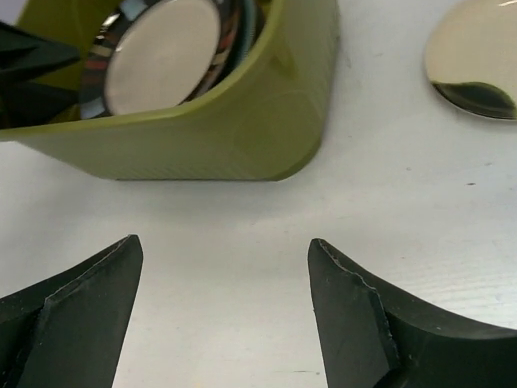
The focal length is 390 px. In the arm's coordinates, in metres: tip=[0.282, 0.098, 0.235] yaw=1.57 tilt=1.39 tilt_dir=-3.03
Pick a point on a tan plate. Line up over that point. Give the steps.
Tan plate: at (492, 58)
Spot straight below the gripper: (364, 331)
Offset right in the image ~ 0.144 m
Offset up in the image ~ 0.219 m
Image right, in the arm's axes = (cos(yaw), sin(yaw)) = (cos(1.57), sin(1.57)) = (0.001, 1.000)
Image up, in the arm's axes = (-sin(yaw), cos(yaw)) = (-1.000, 0.001)
Move = offset right * image right + offset up * image up = 0.144 * (0.001, 1.000) + 0.219 * (-1.000, 0.001) = (-0.219, 0.144) m
Goal = tip + move = (0.282, 0.098) + (-0.219, 0.144) = (0.063, 0.242) m
Length of the move = sqrt((-0.219)**2 + 0.144**2) = 0.262 m
Lined up before the move (within 0.02 m)? 0.262 >= 0.02, so no
